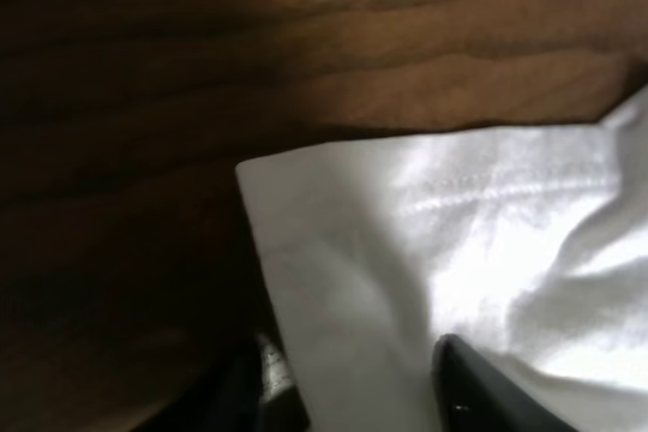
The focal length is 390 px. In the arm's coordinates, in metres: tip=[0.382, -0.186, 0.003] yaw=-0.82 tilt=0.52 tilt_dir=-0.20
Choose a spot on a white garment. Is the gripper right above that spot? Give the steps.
White garment: at (532, 239)
Going straight down, the gripper lands at: (348, 354)
Gap right in the image ≈ 0.056 m
Gap up in the image ≈ 0.025 m
Image right, in the arm's axes = (cos(yaw), sin(yaw)) = (cos(-0.82), sin(-0.82)) = (0.682, -0.731)
Image up, in the arm's axes = (-sin(yaw), cos(yaw)) = (0.731, 0.682)
Move = gap right * image right + gap up * image up = 0.056 * (0.682, -0.731) + 0.025 * (0.731, 0.682) = (0.056, -0.024) m
Goal = tip + move = (0.382, -0.186) + (0.056, -0.024) = (0.438, -0.210) m
Distance to move = sqrt(0.056^2 + (-0.024)^2) = 0.061 m
Lined up (within 0.02 m)? 0.061 >= 0.02, so no
